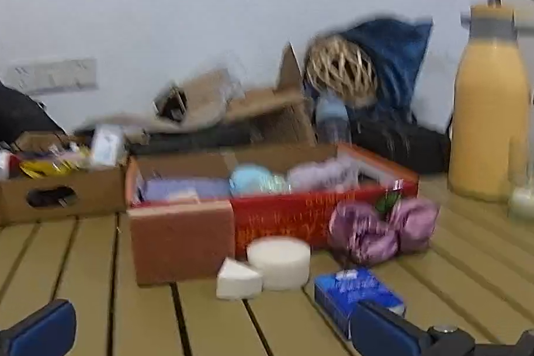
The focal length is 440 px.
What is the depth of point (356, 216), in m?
0.431
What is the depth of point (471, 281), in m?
0.371
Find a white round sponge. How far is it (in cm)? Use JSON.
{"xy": [282, 258], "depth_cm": 38.9}
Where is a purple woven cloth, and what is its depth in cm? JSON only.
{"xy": [370, 239], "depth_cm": 41.6}
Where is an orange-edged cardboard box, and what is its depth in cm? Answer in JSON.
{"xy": [179, 239], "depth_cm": 39.8}
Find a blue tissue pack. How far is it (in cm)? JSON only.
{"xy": [337, 292], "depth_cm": 34.1}
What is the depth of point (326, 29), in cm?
117.3
